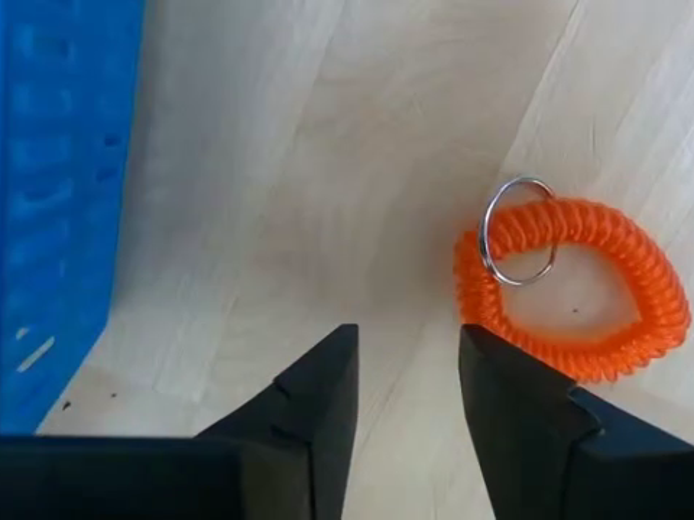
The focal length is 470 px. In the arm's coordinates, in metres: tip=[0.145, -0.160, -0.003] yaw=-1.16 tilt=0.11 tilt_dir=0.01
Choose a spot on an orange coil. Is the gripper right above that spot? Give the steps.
Orange coil: at (557, 221)
Going straight down, the gripper lands at: (402, 330)
Gap right in the picture ≈ 0.034 m
Gap up in the picture ≈ 0.029 m
Picture right, in the arm's axes = (cos(yaw), sin(yaw)) = (cos(-1.16), sin(-1.16)) = (0.399, -0.917)
Picture up, in the arm's axes = (-sin(yaw), cos(yaw)) = (0.917, 0.399)
Move = gap right × picture right + gap up × picture up = 0.034 × (0.399, -0.917) + 0.029 × (0.917, 0.399) = (0.040, -0.020) m
Goal = tip + move = (0.145, -0.160) + (0.040, -0.020) = (0.185, -0.180) m
Distance to move = √(0.040² + (-0.020)²) = 0.045 m
Lined up (within 0.02 m)? 0.045 ≥ 0.02, so no
